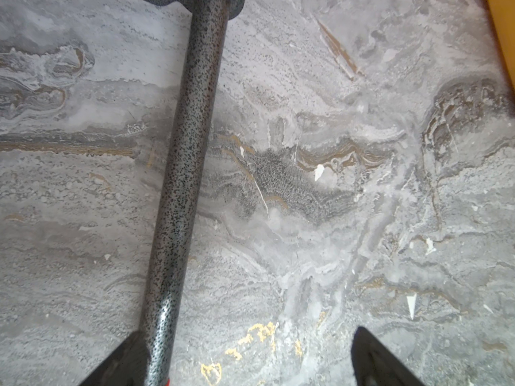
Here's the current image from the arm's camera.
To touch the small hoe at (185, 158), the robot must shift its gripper 1.4 inches to the left, 1.7 inches up and 2.9 inches forward.
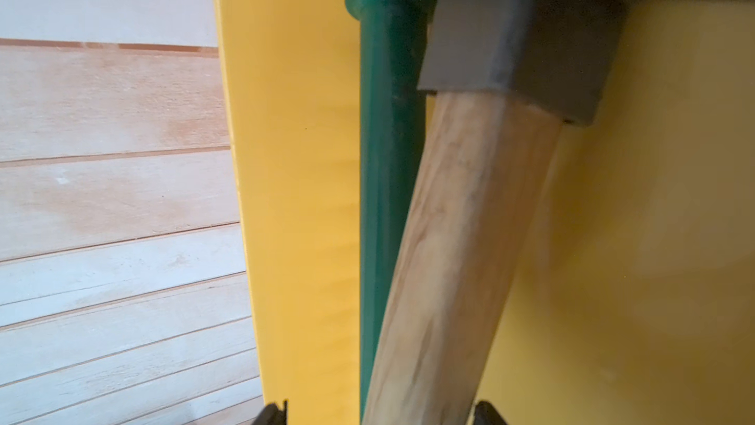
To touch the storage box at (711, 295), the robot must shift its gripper 2.6 inches to the right, 1.8 inches up and 0.2 inches back.
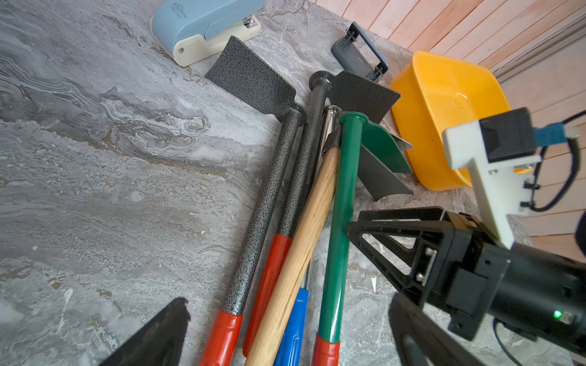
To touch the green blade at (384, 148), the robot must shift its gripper 5.2 inches to the right, 0.2 inches up and 8.4 inches forward.
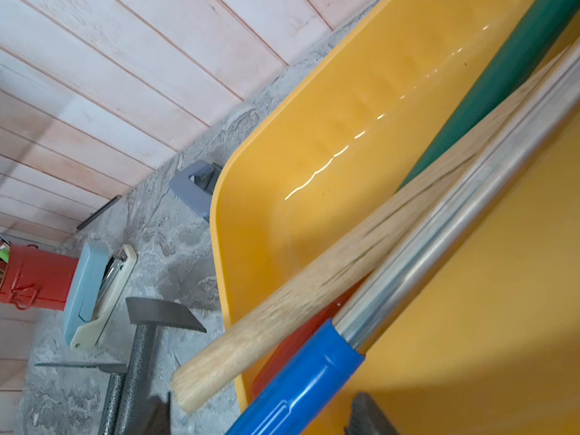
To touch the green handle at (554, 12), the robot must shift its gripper 6.4 inches to the right, 3.4 inches up and 6.6 inches forward.
